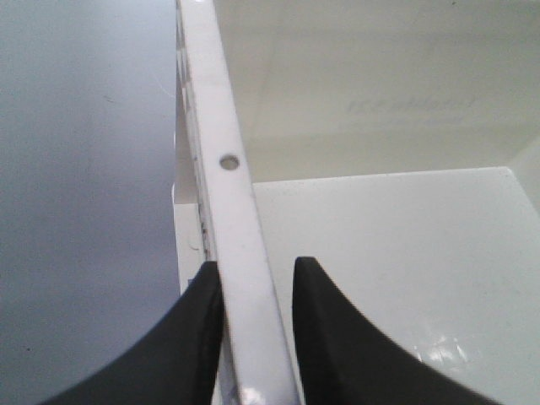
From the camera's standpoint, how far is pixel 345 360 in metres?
0.07

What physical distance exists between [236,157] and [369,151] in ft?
0.96

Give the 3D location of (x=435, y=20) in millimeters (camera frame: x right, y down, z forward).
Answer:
(105, -99, 251)

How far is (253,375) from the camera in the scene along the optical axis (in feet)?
0.30

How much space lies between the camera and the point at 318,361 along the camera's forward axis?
7.9 cm

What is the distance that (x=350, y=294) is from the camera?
334 millimetres

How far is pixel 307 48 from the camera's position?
0.837ft

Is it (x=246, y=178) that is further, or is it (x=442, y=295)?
(x=442, y=295)

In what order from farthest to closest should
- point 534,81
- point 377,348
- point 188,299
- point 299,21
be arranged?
point 534,81
point 299,21
point 188,299
point 377,348

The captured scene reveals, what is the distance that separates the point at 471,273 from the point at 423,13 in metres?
0.22

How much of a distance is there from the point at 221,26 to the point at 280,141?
12.2 centimetres

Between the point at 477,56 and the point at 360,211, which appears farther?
the point at 360,211

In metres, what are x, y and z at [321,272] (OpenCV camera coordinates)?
(0.015, 0.021, 0.103)

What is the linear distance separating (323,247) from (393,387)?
285 mm

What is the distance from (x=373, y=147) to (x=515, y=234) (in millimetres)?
155

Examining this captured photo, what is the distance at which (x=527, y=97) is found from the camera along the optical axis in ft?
1.09

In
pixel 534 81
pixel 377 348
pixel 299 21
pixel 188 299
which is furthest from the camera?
pixel 534 81

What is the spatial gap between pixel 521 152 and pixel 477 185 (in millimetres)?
51

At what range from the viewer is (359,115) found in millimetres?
322

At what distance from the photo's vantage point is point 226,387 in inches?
4.32

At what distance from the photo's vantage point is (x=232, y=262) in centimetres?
11.0

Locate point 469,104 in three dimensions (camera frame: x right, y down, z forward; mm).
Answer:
(164, -64, 330)

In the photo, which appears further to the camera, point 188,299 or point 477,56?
point 477,56
